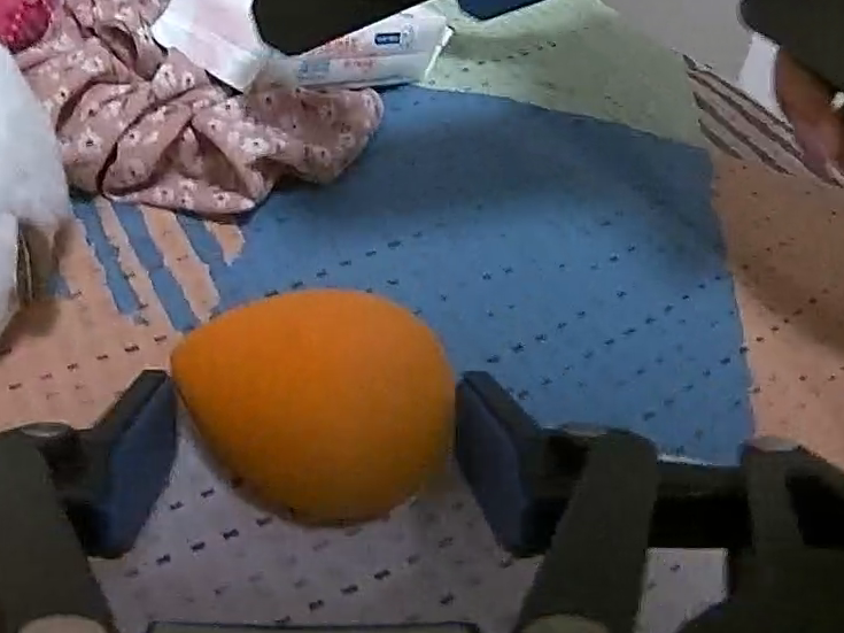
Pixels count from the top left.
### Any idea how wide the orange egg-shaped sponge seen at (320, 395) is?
approximately 1.7 in

